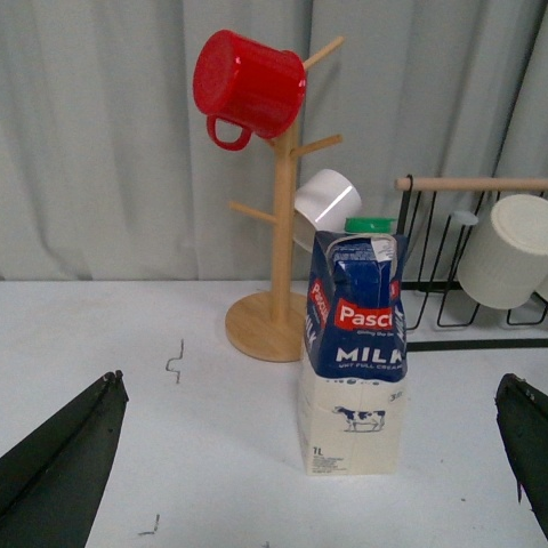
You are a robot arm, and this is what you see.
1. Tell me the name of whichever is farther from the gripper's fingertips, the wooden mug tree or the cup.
the wooden mug tree
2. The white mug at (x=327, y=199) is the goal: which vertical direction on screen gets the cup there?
down
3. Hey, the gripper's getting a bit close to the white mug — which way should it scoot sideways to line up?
right
